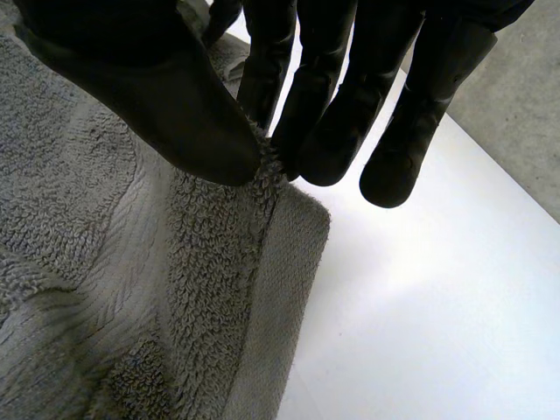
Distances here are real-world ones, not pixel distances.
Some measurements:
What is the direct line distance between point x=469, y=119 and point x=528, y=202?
~17.1cm

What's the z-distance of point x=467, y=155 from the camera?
~52.9cm

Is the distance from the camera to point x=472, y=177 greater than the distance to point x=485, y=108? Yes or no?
No

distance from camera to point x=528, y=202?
~51.6cm

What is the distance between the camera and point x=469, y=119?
~59.4cm

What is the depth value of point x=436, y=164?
~46.0cm

